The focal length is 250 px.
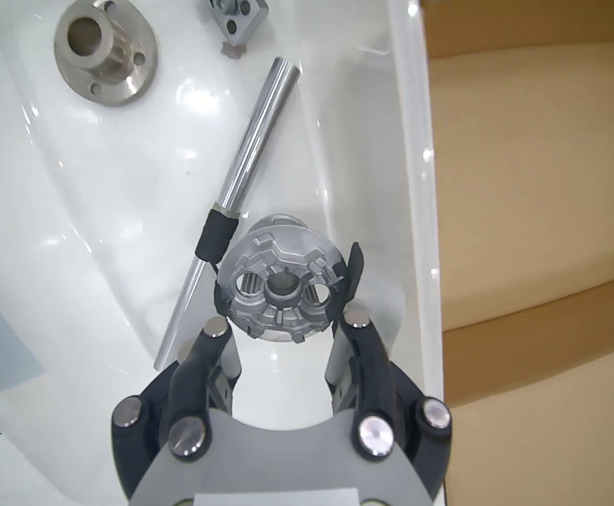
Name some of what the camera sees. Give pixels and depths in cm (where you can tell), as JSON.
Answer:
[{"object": "small square plate", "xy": [230, 1], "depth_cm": 11.2}, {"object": "ribbed cylindrical hub", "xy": [275, 269], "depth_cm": 10.5}, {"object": "bin wall", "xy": [411, 148]}, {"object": "long steel rod", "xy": [251, 148], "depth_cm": 15.0}, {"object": "round flange", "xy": [104, 61], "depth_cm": 11.5}]

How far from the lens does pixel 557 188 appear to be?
0.631ft

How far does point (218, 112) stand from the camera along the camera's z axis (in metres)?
0.148

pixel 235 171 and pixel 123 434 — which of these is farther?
pixel 235 171

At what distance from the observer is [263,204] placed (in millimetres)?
171

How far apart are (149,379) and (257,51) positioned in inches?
10.07

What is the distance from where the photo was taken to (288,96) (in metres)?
0.146

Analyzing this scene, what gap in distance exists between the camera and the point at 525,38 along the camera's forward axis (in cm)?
15.0

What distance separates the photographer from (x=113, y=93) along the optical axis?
0.133 metres

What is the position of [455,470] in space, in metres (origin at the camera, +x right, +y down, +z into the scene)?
(0.106, 0.156, 0.175)

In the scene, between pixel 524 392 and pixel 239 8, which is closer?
pixel 239 8

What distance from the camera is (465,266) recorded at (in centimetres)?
20.1

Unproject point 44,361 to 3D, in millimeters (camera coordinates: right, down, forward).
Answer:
(-216, 90, 186)

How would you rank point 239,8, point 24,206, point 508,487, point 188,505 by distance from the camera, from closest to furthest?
point 188,505 < point 239,8 < point 24,206 < point 508,487

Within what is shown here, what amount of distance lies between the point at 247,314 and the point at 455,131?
0.176m

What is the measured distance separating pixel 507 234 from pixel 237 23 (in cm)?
23.3

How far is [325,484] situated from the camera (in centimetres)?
5.0

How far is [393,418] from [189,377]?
0.185ft
